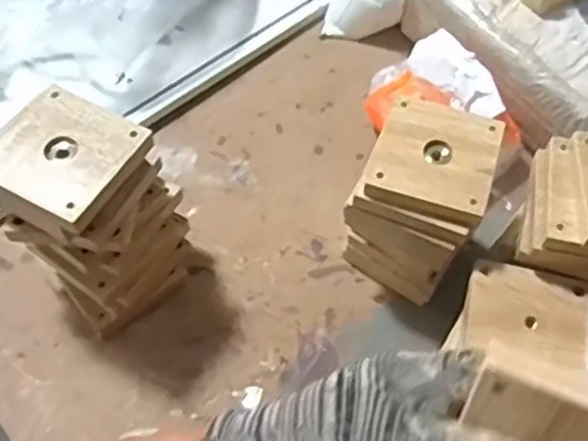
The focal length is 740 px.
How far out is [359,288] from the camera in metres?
0.621

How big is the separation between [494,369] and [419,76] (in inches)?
16.65

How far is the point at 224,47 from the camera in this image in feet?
2.398

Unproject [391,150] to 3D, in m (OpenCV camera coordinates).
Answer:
(0.067, -0.048, 0.503)

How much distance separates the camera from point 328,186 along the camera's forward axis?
0.671m

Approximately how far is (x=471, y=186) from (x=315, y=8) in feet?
1.139

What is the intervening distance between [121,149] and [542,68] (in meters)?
0.352

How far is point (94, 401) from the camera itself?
56.8 centimetres

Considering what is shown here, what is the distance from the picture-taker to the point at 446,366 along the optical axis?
31.2cm

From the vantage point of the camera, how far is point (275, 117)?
703mm

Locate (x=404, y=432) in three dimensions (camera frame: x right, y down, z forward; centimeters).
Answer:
(4.4, 8.4, 29.4)

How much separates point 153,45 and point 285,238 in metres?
0.232

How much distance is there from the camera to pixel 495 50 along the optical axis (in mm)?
627

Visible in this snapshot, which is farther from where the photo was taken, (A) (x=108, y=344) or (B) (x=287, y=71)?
(B) (x=287, y=71)

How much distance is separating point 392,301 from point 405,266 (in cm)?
4.6

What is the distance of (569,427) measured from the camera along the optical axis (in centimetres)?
27.6

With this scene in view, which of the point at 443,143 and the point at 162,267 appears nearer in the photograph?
the point at 443,143

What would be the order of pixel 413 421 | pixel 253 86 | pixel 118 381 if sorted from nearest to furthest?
pixel 413 421, pixel 118 381, pixel 253 86

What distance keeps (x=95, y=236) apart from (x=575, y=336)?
12.97 inches

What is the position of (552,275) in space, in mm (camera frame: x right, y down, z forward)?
(181, 39, 508)

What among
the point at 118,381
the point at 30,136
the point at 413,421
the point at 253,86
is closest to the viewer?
the point at 413,421

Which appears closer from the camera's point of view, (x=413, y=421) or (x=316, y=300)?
(x=413, y=421)

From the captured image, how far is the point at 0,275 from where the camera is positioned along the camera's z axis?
2.027ft
